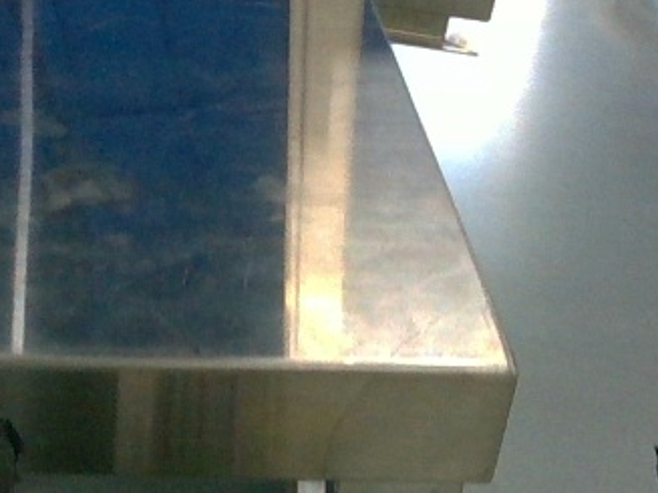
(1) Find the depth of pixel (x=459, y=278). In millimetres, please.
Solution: 234
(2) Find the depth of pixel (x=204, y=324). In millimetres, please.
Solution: 211
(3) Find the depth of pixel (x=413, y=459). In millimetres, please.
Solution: 213
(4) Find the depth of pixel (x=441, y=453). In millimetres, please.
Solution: 212
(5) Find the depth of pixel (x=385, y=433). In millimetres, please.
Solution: 208
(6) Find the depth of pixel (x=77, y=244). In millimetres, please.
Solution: 245
